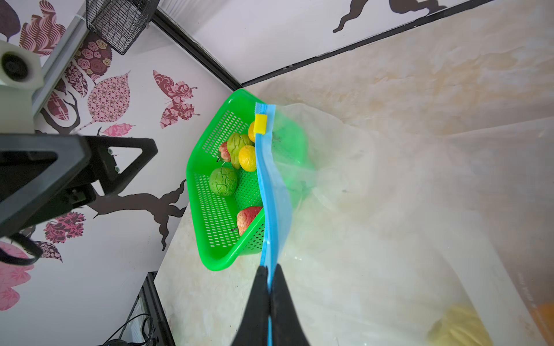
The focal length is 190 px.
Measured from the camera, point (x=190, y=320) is 432mm away.
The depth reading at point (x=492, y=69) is 237mm.
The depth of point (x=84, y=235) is 566mm.
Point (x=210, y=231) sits 373mm from the camera.
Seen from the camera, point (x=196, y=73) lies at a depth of 721mm.
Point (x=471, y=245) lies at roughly 193mm from the camera.
